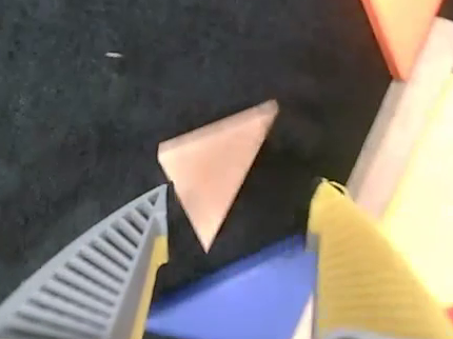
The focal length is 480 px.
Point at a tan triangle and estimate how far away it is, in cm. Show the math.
Location: (212, 163)
Edge pixels: (168, 140), (244, 178)
Span in the image = sqrt((244 - 168)^2 + (178 - 140)^2) = 85 px
Actual span ≈ 2.5 cm
Depth = focal length * actual span / span in the image = 480 * 2.5 / 85 = 14.1 cm
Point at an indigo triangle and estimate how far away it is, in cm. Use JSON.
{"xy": [241, 303], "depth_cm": 14.3}
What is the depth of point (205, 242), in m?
0.146
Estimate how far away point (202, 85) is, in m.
0.133
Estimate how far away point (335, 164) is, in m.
0.141
